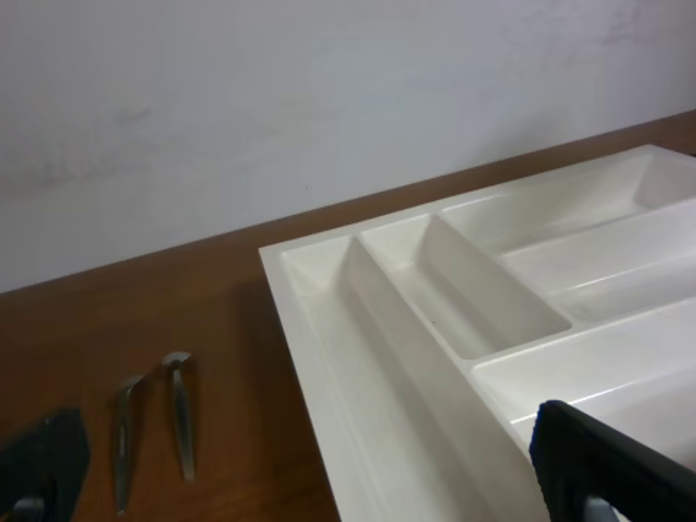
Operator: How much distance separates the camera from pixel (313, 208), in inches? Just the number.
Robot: 25.3
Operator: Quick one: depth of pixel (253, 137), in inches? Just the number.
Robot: 22.7
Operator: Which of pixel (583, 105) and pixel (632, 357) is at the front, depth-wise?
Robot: pixel (632, 357)
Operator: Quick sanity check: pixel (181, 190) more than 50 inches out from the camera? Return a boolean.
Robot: false
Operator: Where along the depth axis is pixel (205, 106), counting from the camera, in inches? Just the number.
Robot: 21.5
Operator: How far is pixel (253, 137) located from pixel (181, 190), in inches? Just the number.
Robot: 4.4
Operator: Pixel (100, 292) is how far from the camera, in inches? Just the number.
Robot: 20.7
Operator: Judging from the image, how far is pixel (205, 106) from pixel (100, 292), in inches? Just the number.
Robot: 9.8
